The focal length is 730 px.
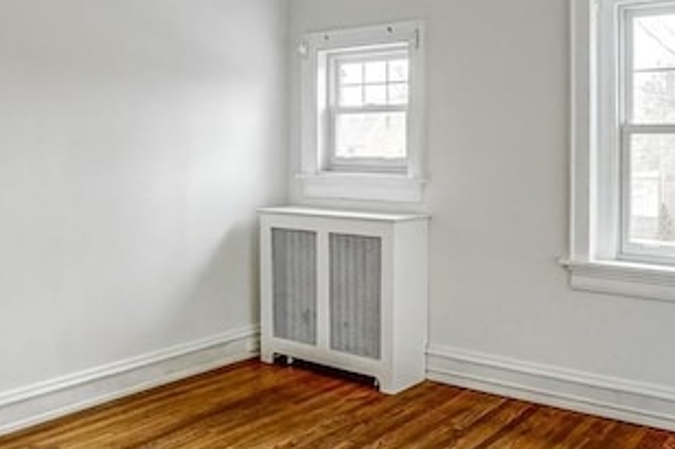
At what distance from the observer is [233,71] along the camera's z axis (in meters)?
4.51

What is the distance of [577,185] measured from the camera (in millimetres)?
3603

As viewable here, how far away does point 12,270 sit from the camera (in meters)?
3.57

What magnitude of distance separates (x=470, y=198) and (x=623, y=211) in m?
0.83

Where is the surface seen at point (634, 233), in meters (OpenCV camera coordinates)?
(1.50, 0.04, 3.58)

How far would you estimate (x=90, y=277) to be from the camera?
12.7 ft

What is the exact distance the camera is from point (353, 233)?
416 centimetres

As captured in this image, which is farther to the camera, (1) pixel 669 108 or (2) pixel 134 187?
(2) pixel 134 187

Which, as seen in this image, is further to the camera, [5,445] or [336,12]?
[336,12]

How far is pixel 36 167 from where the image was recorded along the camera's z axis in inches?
142

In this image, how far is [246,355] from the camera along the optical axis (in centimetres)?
474

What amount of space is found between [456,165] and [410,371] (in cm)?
119

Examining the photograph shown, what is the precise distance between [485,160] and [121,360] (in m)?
2.23

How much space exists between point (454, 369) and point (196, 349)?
1513mm

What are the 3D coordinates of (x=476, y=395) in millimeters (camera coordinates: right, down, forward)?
(765, 921, 3990)

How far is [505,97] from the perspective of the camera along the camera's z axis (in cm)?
385

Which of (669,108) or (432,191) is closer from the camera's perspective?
(669,108)

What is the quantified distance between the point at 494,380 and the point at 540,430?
1.82 ft

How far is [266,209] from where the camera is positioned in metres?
4.73

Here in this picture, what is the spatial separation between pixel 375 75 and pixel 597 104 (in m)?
1.50

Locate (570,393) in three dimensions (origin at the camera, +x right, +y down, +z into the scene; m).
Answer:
(1.20, 0.86, 3.72)
